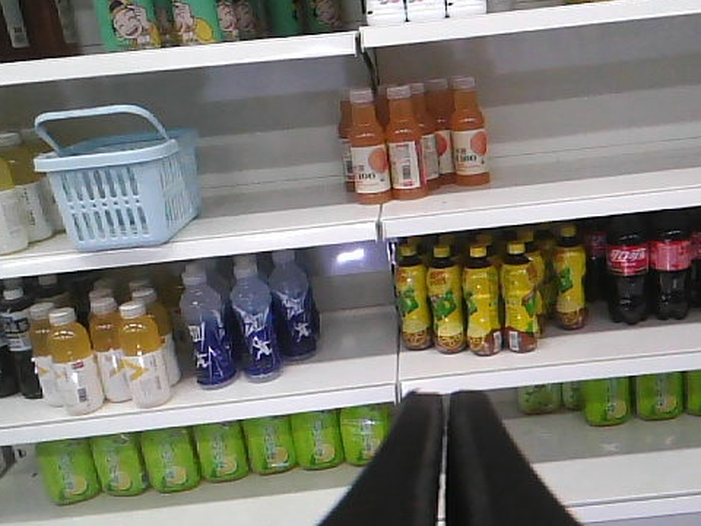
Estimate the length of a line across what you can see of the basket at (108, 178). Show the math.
Physical size ≈ 24.8 cm
Endpoints: (49, 183), (197, 171)
Apparent size = √((197 − 49)² + (183 − 171)²) = 148 px
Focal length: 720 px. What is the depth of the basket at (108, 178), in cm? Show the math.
Distance = focal length × physical size ÷ apparent size = 720 × 24.8 ÷ 148 = 120.6 cm
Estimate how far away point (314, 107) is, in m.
1.458
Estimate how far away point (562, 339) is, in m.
1.190
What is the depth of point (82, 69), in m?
1.070
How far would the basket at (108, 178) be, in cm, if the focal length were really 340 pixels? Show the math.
Distance = focal length × physical size ÷ apparent size = 340 × 24.8 ÷ 148 = 57.0 cm
